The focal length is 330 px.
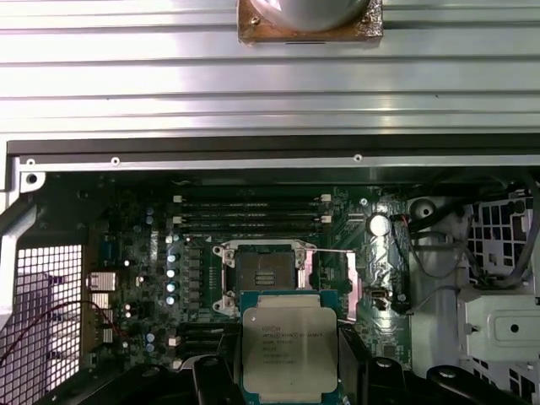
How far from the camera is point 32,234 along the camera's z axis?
227 millimetres

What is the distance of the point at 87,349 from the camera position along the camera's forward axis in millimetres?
301

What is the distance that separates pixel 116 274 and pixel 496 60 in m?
0.452

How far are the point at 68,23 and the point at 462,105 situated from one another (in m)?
0.444

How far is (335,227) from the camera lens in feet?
1.092

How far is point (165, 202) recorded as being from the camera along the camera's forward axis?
1.106 ft

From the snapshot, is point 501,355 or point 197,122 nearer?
point 501,355

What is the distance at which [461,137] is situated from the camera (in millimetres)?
185

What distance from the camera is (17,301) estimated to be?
8.40 inches

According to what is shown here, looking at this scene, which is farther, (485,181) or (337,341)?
(485,181)

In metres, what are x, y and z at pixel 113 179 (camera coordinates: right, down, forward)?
(-0.135, -0.024, 0.286)

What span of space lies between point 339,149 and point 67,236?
0.231 meters

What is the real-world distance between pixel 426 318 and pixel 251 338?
0.260 meters

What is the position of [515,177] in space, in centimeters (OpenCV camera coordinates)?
(16.8, -2.0, 22.6)

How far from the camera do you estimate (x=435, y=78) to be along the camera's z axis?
0.361 meters

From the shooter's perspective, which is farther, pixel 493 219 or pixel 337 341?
pixel 493 219

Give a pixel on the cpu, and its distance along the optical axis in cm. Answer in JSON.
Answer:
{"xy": [289, 341], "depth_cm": 14.5}

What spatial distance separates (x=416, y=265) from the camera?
0.341m
